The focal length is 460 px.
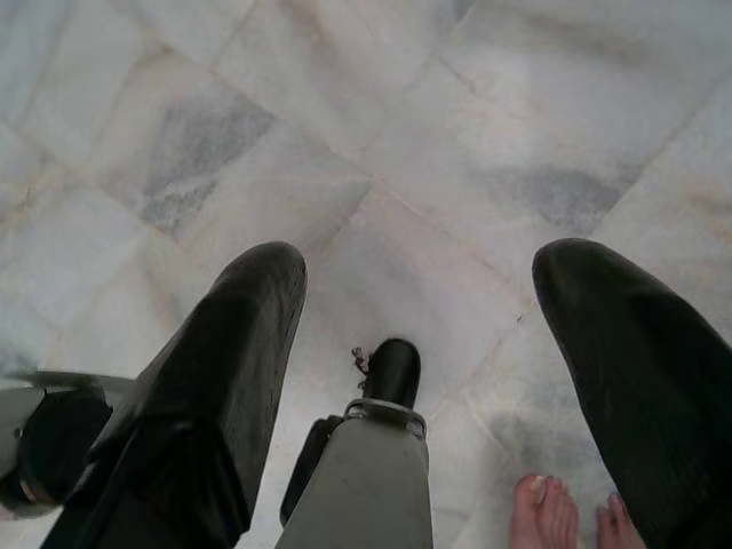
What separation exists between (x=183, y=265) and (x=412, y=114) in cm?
40.0

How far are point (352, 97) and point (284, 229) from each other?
20.9 cm

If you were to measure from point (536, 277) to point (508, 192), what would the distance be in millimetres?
548

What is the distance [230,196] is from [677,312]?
0.66 meters

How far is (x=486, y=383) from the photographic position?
0.62 meters

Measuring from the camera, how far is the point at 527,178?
616 mm

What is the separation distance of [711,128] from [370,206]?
1.490 ft

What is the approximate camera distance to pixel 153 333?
0.69 meters

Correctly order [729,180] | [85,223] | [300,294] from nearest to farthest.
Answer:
1. [300,294]
2. [729,180]
3. [85,223]

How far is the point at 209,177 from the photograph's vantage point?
2.225 ft

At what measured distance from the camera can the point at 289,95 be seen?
25.88 inches

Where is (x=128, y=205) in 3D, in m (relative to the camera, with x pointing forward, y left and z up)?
(0.697, 0.361, 0.095)

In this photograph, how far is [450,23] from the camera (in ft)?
2.05

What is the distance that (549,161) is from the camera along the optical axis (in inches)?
24.12

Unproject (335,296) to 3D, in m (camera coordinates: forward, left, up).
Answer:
(0.655, 0.044, -0.041)

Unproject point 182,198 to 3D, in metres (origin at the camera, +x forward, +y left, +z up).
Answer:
(0.685, 0.274, 0.104)

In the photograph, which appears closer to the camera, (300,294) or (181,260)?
(300,294)

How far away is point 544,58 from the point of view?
610 millimetres

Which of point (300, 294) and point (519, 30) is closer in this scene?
point (300, 294)

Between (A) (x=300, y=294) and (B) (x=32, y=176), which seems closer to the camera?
(A) (x=300, y=294)

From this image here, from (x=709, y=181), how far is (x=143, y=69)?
31.78 inches

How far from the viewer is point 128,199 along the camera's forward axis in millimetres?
696

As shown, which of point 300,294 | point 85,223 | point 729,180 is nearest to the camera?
point 300,294
